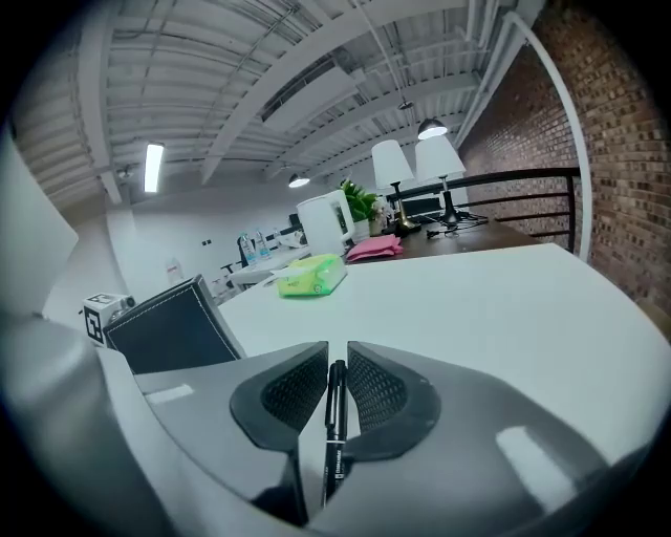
25 cm: is the point at <317, 258> farther than that from the camera?
1. Yes
2. No
Answer: 1. Yes
How much farther than the point at <212, 358> is the point at <215, 270> from the camera?
1. 166 cm
2. 295 cm
Answer: 2. 295 cm
Judging from the image, how far is the point at <215, 270> from the point at <277, 260>?
1. 652 cm
2. 322 cm
Answer: 2. 322 cm
Range to the point at <277, 260>?
1. 65 cm
2. 91 cm
3. 128 cm
Answer: 2. 91 cm
The point at <399, 122> is how far from the camera?
1. 78 cm
2. 38 cm
3. 336 cm
4. 162 cm
Answer: 3. 336 cm
If you measured straight from the point at <212, 358> to the point at <317, 258> with a ruler, what would you get?
1. 153 cm
2. 48 cm
3. 86 cm
4. 27 cm
Answer: 4. 27 cm
Need depth of the point at <336, 333> from the camera.
1. 3 cm
2. 19 cm
3. 10 cm
4. 5 cm
Answer: 2. 19 cm
